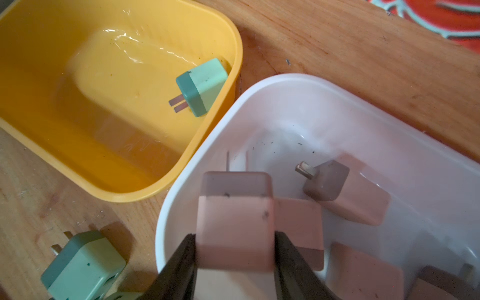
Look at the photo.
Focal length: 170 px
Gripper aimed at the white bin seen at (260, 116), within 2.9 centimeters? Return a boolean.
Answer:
False
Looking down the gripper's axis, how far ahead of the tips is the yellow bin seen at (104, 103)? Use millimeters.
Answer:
144 millimeters.
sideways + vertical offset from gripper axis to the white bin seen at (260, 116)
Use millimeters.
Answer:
Right by 22 millimeters and up by 41 millimeters.
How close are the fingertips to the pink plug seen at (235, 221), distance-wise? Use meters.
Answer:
0.025 meters.
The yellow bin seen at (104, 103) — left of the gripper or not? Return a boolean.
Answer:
True
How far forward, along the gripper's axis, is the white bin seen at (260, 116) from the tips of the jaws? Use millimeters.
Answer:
87 millimeters.
